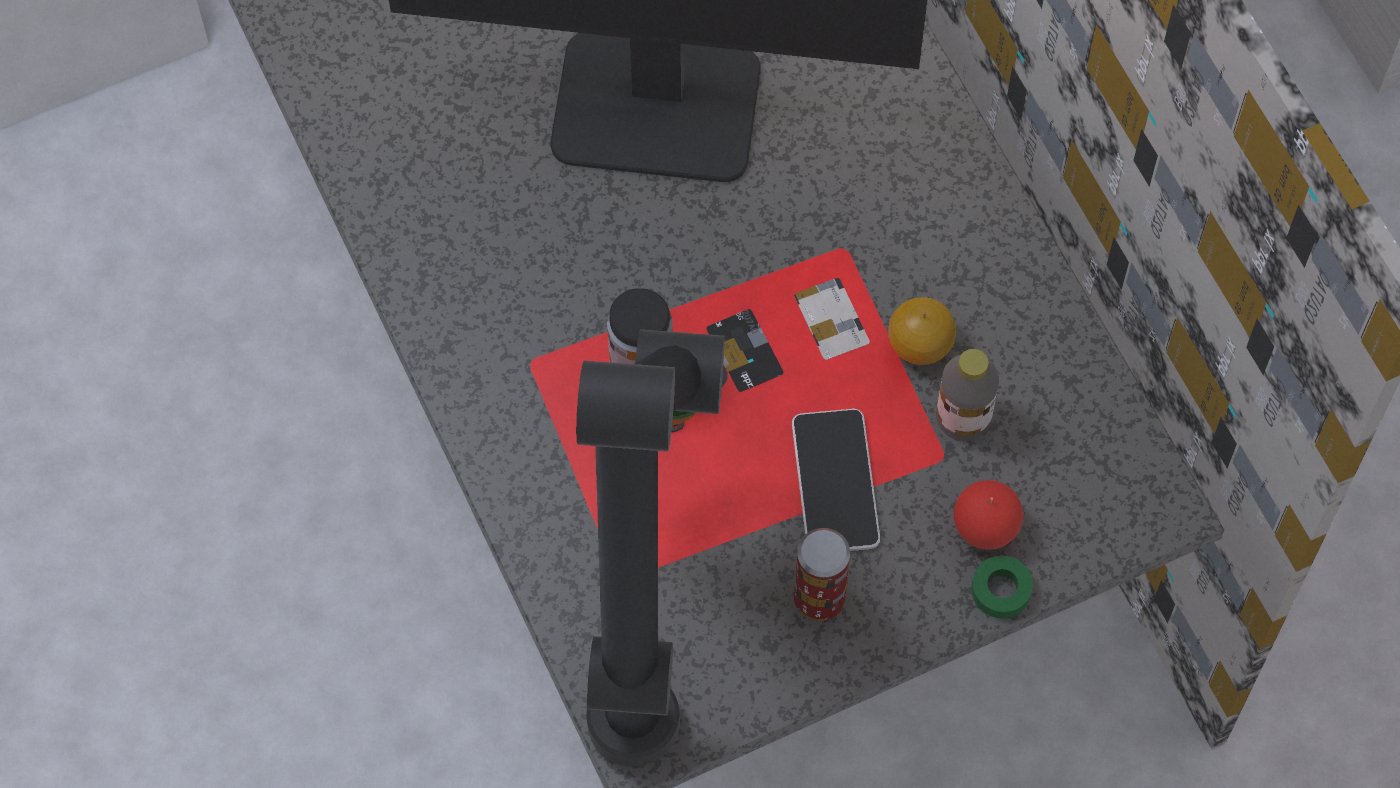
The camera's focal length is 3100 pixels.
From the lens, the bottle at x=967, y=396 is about 3.20m away.
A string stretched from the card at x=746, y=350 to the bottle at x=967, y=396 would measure 0.27m.
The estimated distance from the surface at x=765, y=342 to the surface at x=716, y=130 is 0.26m.
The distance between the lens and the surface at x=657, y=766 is 3.14m.
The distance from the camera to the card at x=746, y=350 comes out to 3.33m.
